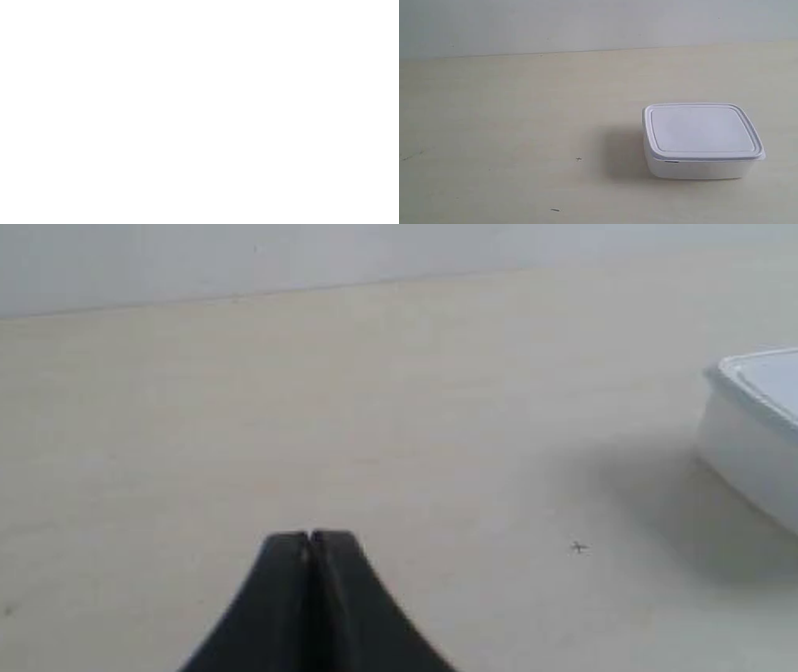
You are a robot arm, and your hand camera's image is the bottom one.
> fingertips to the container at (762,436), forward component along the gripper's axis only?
12.5 inches
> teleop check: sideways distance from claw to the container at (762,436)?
10.6 inches right
